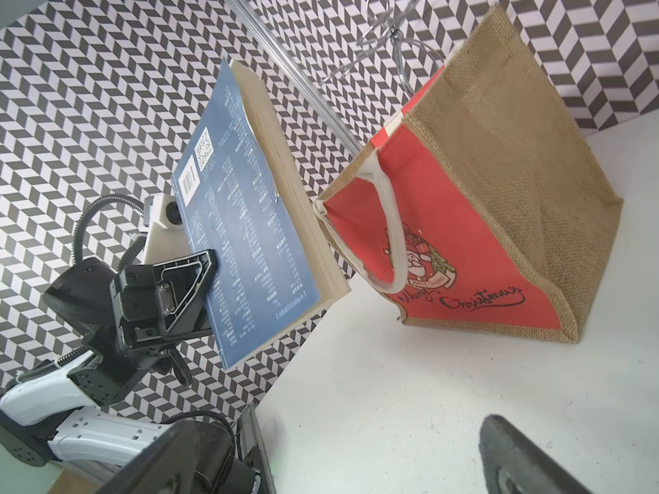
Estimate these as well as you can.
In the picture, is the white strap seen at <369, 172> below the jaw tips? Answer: no
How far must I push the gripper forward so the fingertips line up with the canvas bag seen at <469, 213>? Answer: roughly 17 cm
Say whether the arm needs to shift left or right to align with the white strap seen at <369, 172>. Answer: right
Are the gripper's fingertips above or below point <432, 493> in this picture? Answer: above
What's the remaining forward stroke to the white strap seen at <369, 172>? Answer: roughly 19 cm
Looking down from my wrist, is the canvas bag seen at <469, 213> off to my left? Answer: no
